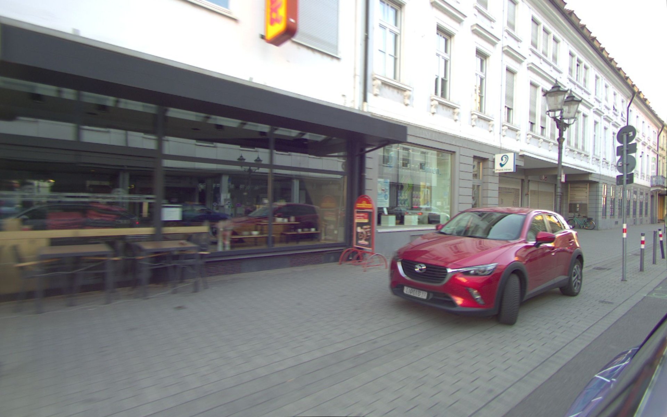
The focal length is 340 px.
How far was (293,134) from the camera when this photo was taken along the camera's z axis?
364 inches

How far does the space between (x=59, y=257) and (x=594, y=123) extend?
2800cm

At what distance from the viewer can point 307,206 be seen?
10.2 m

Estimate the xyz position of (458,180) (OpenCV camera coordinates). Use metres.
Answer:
(4.55, -0.82, 12.15)

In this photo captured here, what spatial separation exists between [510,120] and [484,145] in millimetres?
2334

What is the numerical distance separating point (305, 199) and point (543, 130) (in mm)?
14541

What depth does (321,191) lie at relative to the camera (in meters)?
9.70

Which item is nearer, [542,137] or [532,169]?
[542,137]

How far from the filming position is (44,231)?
5.14 metres

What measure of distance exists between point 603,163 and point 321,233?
78.8 ft

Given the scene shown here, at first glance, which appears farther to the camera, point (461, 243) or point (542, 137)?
point (542, 137)

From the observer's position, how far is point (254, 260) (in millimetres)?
7354

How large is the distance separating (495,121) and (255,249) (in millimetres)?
10970

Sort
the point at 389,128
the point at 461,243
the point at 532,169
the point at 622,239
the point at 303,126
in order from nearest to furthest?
the point at 461,243, the point at 303,126, the point at 389,128, the point at 622,239, the point at 532,169

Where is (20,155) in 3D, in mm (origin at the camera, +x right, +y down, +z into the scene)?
(-4373, -662, 4887)

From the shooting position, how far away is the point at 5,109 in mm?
7090

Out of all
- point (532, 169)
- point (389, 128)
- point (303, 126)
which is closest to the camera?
point (303, 126)

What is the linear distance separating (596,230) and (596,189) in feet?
13.3

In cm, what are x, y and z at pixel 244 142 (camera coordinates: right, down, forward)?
(-252, -175, 1023)

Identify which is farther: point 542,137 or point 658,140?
point 658,140

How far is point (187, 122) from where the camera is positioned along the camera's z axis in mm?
8009

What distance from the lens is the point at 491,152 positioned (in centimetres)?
1358

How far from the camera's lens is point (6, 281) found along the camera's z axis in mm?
4862
